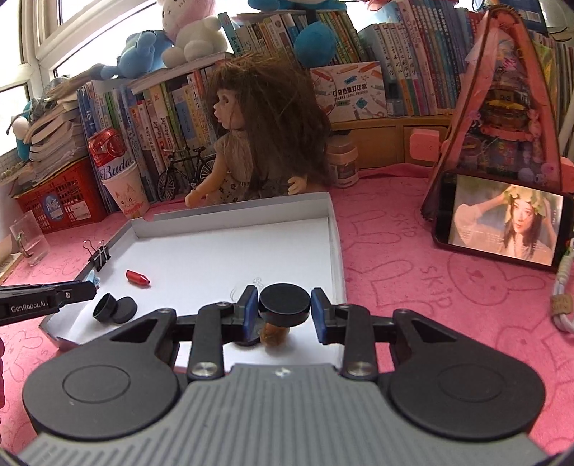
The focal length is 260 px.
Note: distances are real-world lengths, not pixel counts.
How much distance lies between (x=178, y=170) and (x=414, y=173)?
432 millimetres

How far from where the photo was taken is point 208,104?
0.395m

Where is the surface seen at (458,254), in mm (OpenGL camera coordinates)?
(178, -27, -230)

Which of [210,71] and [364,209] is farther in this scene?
[210,71]

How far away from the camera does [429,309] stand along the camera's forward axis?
186mm

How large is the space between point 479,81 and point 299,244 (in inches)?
10.13

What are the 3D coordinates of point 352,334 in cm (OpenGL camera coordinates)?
(2.1, -3.2, -7.4)

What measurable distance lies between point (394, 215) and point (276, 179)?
16.1cm

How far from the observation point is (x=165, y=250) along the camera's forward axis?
33.3 centimetres

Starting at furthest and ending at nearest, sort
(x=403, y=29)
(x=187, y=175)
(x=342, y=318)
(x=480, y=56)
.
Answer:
(x=187, y=175)
(x=403, y=29)
(x=480, y=56)
(x=342, y=318)

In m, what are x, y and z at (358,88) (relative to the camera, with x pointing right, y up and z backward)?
(0.122, 0.228, -0.380)

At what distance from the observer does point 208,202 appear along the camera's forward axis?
389 mm

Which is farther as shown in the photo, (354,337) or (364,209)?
(364,209)

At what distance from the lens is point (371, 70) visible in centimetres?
36.3

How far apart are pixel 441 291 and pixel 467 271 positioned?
0.041 m

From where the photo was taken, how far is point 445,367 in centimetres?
5.1

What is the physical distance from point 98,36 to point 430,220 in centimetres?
94.7

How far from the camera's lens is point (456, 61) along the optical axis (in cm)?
34.6

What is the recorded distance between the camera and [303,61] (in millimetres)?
377

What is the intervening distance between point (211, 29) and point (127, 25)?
36.1 cm

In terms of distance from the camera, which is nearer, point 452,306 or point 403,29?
point 452,306

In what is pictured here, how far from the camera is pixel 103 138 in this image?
0.379 m

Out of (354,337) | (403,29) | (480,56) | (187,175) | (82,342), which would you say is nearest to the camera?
(354,337)
